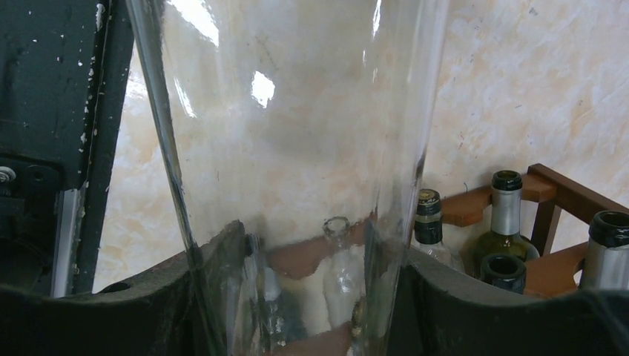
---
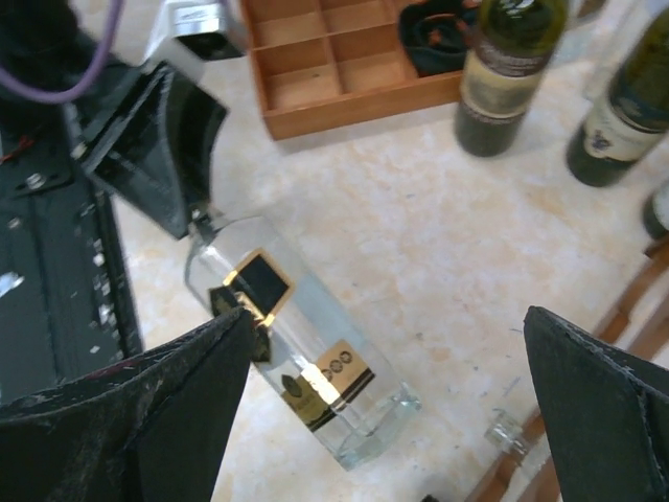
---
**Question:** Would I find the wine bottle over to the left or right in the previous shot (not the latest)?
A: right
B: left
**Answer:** A

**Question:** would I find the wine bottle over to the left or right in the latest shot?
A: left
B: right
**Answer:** B

